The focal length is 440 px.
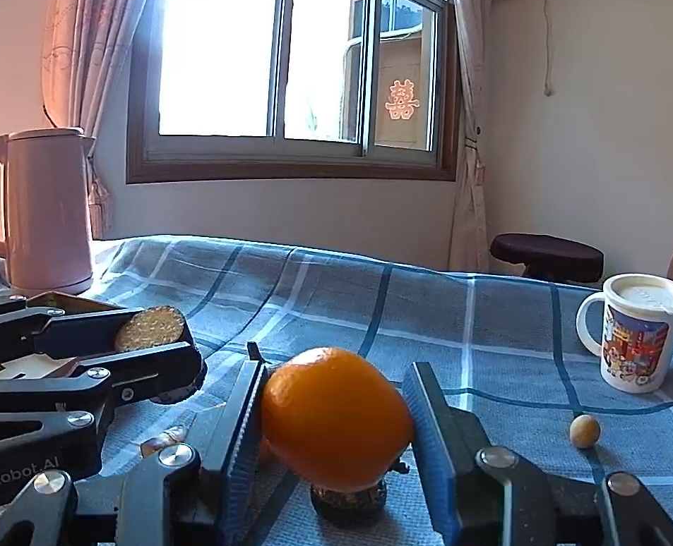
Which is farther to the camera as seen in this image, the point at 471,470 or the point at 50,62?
the point at 50,62

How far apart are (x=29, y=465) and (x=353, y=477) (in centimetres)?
8.4

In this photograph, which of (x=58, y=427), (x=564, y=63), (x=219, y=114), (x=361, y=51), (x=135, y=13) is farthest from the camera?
(x=564, y=63)

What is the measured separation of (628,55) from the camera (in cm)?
178.9

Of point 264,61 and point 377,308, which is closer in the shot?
point 377,308

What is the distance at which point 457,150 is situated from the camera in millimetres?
2418

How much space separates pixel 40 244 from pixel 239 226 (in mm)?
1081

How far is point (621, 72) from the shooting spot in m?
1.847

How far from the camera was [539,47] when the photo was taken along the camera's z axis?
217.0cm

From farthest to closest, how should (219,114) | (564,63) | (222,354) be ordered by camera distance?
(564,63) > (219,114) > (222,354)

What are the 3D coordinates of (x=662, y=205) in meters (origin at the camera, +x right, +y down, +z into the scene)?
(1.758, -0.348, 1.832)

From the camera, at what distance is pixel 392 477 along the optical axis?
0.253m

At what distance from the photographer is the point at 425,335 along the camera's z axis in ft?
1.530

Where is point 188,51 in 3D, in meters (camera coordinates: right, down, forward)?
(-0.524, -0.783, 1.332)

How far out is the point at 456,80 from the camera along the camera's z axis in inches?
89.70

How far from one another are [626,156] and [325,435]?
99.70 inches

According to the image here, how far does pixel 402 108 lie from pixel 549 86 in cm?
93.7

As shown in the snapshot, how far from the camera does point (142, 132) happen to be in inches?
48.06

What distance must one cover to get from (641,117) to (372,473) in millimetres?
2556

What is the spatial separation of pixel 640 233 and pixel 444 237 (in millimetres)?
1176

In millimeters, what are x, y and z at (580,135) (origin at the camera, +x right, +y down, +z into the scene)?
(1408, -783, 2119)

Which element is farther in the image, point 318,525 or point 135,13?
point 135,13

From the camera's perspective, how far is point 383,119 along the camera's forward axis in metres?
2.142
